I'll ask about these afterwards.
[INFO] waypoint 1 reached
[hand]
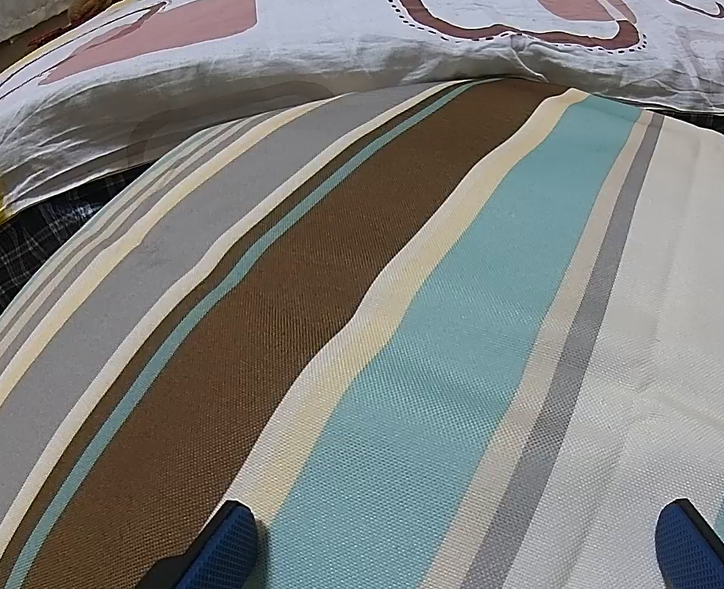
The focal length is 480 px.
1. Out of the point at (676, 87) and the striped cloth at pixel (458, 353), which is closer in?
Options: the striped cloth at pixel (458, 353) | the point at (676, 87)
the striped cloth at pixel (458, 353)
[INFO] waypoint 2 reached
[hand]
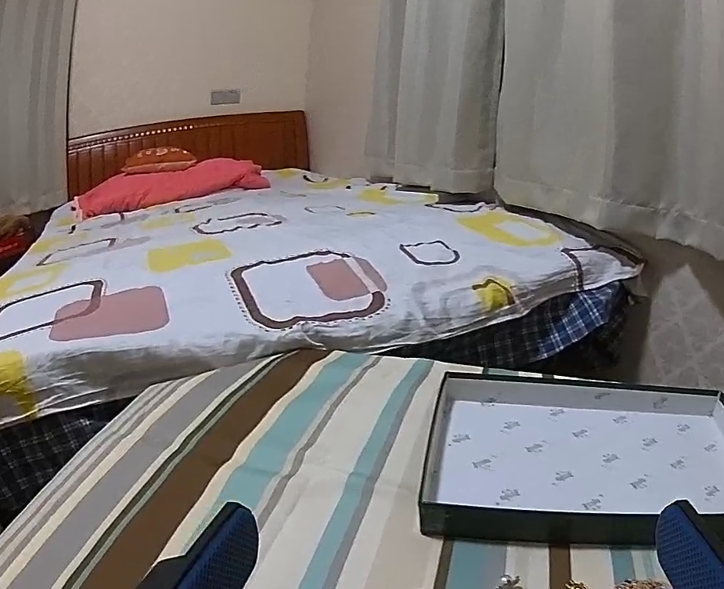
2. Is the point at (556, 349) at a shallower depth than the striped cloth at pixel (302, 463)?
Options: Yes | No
No
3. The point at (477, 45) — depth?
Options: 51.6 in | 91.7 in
51.6 in
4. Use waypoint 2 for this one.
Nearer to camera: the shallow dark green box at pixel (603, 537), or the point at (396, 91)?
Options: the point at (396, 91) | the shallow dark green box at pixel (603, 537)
the shallow dark green box at pixel (603, 537)
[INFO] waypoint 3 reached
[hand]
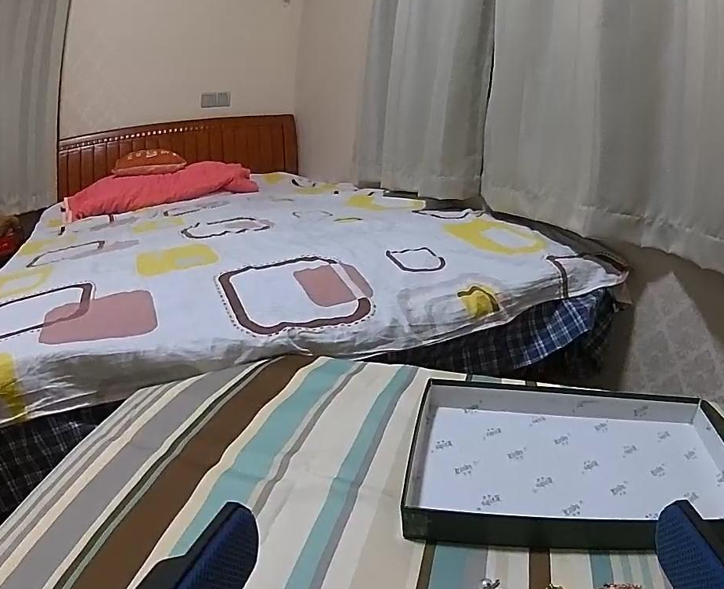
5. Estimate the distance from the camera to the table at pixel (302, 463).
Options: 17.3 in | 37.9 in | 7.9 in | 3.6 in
17.3 in
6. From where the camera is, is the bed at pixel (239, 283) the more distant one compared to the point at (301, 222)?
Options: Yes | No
No
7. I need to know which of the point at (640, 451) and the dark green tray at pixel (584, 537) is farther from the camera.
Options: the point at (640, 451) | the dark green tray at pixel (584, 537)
the point at (640, 451)
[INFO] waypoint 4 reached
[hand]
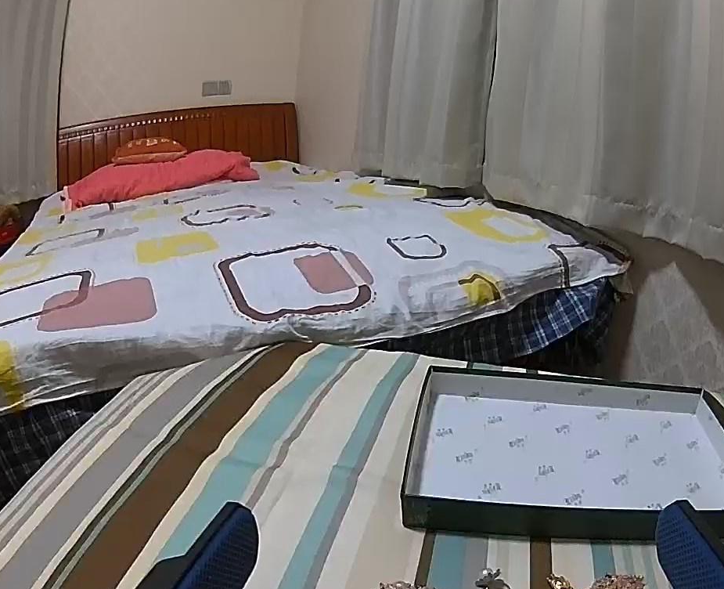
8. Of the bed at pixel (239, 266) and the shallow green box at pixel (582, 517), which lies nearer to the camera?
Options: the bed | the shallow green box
the shallow green box
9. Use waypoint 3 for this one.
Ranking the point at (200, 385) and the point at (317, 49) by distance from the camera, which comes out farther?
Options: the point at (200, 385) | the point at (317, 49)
the point at (317, 49)
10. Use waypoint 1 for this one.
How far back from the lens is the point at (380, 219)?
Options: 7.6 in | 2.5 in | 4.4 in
7.6 in
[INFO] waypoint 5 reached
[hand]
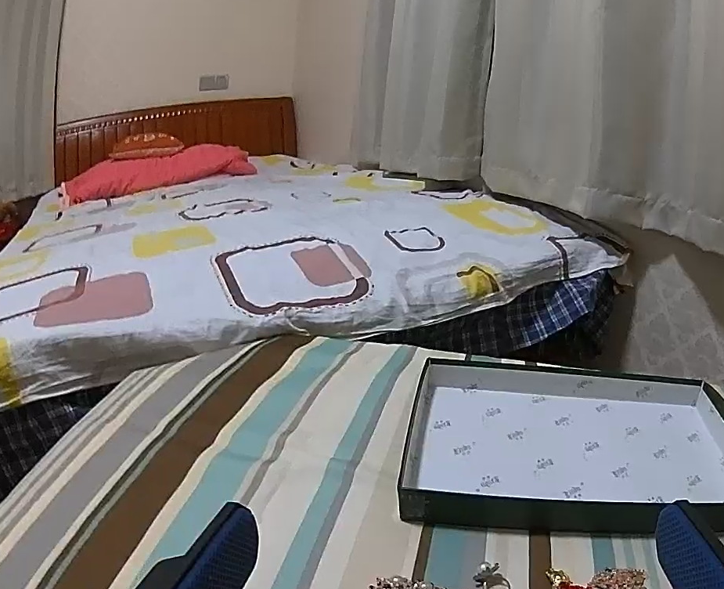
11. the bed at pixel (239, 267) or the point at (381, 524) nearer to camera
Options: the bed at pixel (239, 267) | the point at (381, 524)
the point at (381, 524)
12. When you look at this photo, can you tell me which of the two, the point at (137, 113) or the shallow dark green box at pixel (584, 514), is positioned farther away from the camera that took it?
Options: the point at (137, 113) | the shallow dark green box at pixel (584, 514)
the point at (137, 113)
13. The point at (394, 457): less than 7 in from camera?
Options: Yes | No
No
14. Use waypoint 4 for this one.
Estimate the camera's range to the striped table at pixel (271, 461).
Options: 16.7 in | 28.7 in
16.7 in
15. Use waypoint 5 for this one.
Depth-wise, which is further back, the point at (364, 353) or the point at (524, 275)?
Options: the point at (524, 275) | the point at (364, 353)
the point at (524, 275)
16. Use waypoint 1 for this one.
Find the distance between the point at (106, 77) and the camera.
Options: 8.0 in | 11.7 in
11.7 in
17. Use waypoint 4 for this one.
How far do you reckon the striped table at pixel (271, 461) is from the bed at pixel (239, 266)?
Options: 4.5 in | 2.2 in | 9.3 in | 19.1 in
19.1 in
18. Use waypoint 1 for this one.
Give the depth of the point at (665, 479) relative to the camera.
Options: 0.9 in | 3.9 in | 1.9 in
3.9 in
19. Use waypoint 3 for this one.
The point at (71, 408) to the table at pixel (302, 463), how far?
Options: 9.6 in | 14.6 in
14.6 in
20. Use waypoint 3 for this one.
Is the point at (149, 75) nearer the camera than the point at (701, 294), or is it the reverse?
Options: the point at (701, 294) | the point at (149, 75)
the point at (701, 294)
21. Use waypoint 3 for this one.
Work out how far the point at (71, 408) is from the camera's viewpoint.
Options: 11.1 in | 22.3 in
22.3 in
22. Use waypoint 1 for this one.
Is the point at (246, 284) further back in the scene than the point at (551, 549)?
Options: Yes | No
Yes
